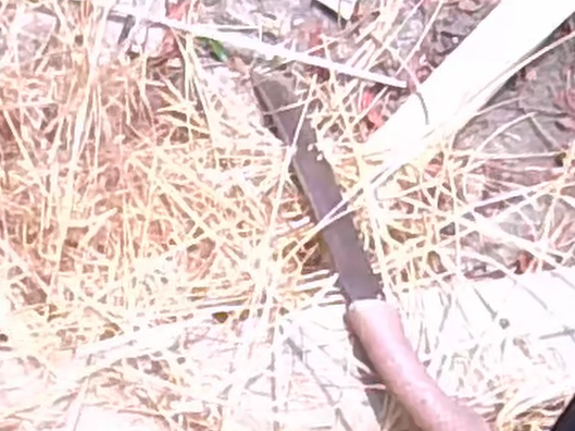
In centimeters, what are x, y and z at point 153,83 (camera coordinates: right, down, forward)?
(-12.7, -12.5, 81.5)

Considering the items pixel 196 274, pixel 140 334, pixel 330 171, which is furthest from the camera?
pixel 330 171

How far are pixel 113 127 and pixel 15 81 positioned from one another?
9.9cm

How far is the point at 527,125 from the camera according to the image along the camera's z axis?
32.97 inches

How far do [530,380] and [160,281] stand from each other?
0.28m

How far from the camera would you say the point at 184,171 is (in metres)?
0.73

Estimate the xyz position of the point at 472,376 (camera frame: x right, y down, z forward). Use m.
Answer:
(0.135, 0.117, 0.652)

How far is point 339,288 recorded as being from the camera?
2.183 feet

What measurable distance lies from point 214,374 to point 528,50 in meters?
0.43

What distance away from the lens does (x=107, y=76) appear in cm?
71.1

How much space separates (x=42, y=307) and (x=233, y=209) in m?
0.17

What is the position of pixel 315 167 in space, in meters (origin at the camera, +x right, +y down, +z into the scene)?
(0.024, -0.042, 0.750)

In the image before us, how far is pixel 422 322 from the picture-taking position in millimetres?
657

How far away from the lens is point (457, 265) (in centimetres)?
67.3

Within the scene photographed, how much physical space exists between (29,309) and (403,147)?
13.53 inches

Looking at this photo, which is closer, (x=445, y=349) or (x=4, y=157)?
(x=445, y=349)

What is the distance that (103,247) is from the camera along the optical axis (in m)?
0.68

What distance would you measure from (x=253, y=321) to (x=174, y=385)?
0.07 metres

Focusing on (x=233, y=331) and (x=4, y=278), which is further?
(x=4, y=278)

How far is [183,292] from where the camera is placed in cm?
66.7

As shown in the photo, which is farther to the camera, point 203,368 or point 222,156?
point 222,156

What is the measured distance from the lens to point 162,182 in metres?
0.72

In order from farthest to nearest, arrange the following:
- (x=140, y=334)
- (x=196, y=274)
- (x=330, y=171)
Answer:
(x=330, y=171) → (x=196, y=274) → (x=140, y=334)
